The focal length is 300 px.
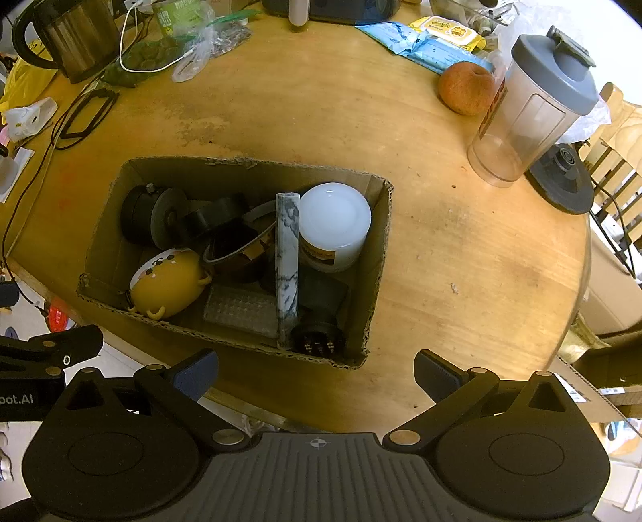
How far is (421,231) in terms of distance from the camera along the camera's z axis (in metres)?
0.28

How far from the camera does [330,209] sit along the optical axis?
0.700ft

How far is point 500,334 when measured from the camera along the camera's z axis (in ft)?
0.83

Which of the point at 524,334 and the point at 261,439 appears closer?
the point at 261,439

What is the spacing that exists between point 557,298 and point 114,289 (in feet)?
1.51

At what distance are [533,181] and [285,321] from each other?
13.67 inches

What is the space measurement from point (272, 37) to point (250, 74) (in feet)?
0.41

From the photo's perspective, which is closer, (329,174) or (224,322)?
(329,174)

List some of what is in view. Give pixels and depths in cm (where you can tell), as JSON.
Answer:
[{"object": "white-lidded jar", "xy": [335, 223], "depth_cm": 21.1}, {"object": "shaker bottle", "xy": [534, 105], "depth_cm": 17.9}, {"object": "marble-patterned bar", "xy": [286, 261], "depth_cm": 21.0}, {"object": "yellow cartoon-faced toy", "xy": [166, 283], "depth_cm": 21.2}, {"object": "fruit", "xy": [466, 88], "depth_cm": 28.7}, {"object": "dark ring-shaped bowl", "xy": [236, 245]}]

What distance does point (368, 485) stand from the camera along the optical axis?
4.3 cm

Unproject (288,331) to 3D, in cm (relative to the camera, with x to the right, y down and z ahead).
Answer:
(-2.2, 4.1, 23.0)

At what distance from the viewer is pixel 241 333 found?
0.817ft

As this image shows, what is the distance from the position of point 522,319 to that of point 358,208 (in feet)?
0.69

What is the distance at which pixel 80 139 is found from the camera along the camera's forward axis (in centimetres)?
33.0

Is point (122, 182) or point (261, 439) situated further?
point (122, 182)

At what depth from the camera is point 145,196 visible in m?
0.22

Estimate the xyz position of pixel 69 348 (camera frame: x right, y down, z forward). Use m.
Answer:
(-0.125, 0.035, 0.110)

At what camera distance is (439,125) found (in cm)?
32.6
